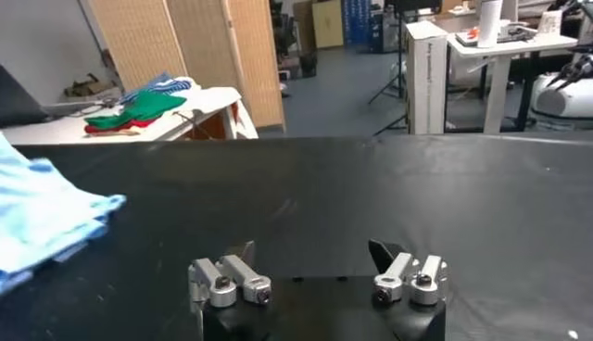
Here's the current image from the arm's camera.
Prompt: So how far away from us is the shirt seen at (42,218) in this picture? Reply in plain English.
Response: Around 44.6 cm.

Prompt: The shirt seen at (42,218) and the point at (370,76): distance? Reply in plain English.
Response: Roughly 438.9 cm in a straight line.

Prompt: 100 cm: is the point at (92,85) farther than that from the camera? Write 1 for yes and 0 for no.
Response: 1

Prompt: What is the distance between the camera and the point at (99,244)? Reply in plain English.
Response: Roughly 46.2 cm from the viewpoint.

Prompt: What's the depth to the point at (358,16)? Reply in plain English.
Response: Roughly 667.9 cm from the viewpoint.

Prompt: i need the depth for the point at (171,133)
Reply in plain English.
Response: It's 100.3 cm away.

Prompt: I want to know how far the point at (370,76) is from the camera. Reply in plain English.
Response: It's 433.4 cm away.

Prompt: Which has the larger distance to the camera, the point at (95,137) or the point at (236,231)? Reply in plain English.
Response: That's the point at (95,137).

